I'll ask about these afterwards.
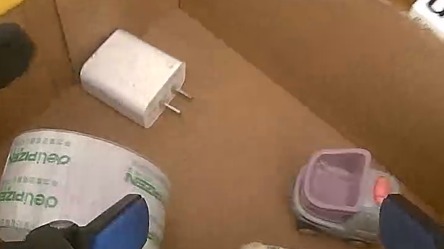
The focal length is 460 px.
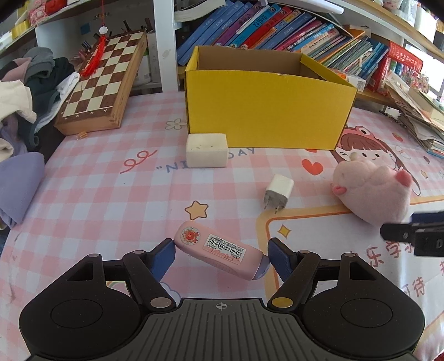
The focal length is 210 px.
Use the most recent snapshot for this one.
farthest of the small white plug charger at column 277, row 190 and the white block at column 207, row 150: The white block.
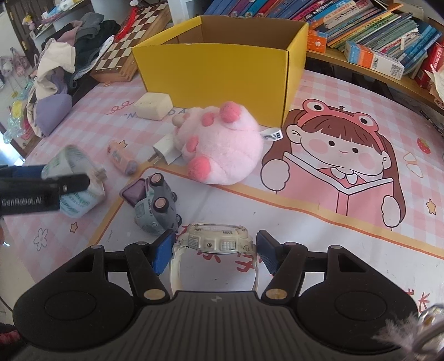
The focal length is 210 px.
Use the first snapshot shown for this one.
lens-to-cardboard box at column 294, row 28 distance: 10.0 inches.
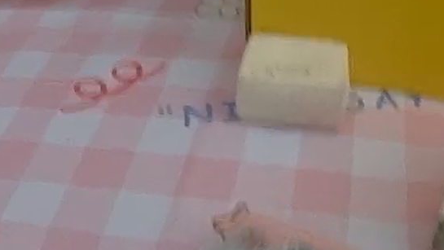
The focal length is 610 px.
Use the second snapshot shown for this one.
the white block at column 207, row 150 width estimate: 2.1 inches.
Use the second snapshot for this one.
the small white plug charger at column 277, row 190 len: 1.5 inches.
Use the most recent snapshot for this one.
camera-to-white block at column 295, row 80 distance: 11.2 inches.
